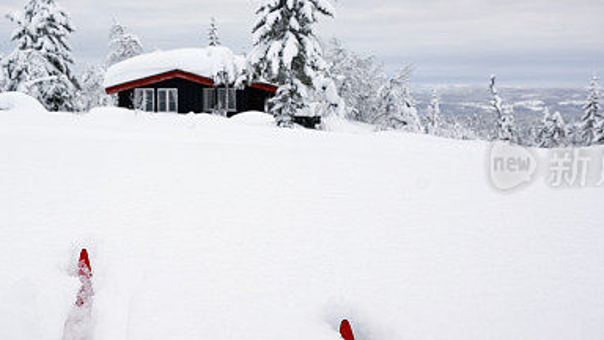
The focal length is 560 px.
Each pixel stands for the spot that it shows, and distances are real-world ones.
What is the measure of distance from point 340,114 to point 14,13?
877 inches

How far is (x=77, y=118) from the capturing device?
20256 mm

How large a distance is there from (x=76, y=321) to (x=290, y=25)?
21.7 metres

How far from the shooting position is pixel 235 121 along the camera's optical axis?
22.7 m

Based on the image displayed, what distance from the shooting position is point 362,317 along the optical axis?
4.26 m

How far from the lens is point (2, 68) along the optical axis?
118ft

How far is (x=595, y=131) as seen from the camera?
51116mm

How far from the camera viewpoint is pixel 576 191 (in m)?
10.3

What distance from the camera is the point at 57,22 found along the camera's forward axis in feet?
114

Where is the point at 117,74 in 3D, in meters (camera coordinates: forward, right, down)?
(36.72, -12.55, -6.49)

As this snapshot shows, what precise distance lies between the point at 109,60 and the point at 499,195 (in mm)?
54921

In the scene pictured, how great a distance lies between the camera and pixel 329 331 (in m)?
3.99

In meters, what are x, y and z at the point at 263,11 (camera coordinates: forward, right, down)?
(24.69, -1.76, -6.94)

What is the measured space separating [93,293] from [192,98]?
3280cm

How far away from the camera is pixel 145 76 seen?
35205mm

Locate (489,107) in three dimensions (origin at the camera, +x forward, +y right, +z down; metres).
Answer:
(63.69, 19.35, -6.63)

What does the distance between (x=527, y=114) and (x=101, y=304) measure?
86324mm
